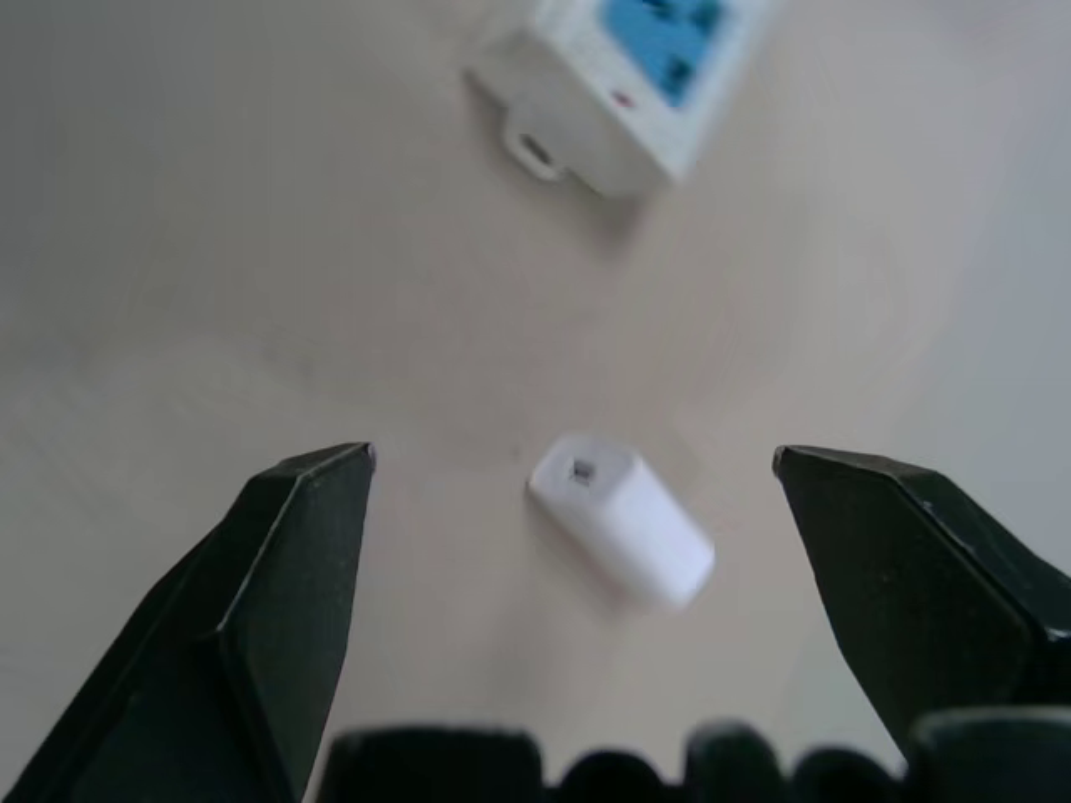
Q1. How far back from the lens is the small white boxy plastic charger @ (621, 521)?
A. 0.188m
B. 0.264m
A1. A.

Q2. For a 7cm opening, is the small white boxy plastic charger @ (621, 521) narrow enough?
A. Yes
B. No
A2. A.

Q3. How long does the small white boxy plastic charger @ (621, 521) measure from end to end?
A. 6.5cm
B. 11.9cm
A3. A.

